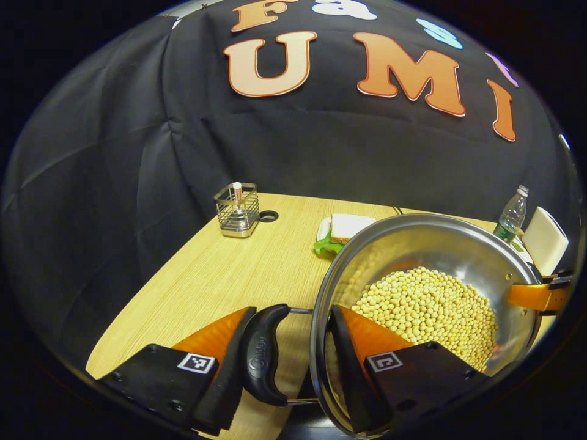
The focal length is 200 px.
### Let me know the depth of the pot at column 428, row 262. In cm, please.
approximately 20.0 cm

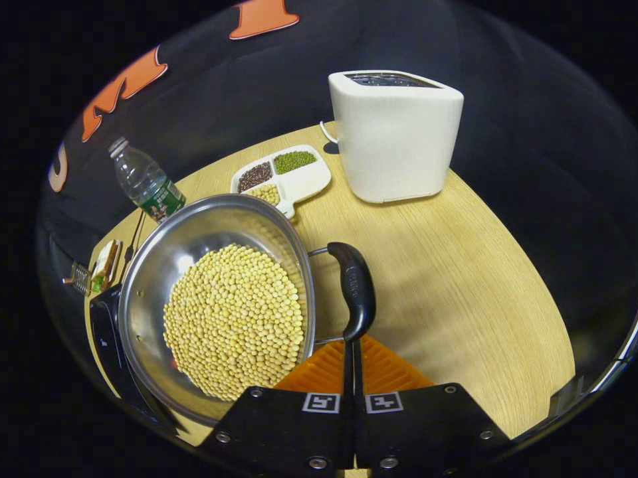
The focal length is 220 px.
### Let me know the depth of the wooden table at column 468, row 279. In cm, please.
approximately 18.3 cm

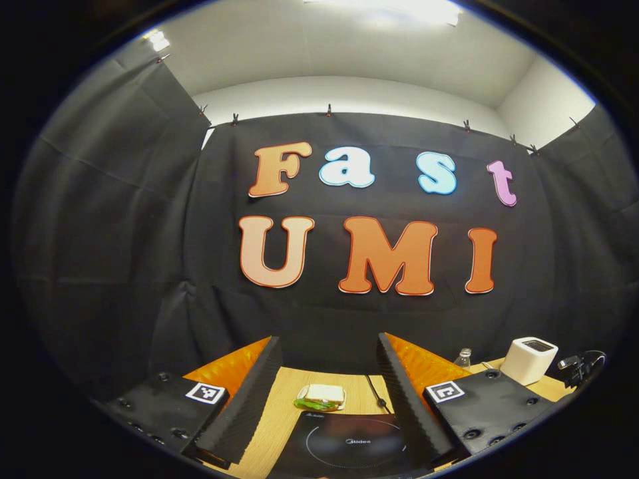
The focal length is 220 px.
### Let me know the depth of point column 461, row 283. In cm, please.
approximately 62.0 cm

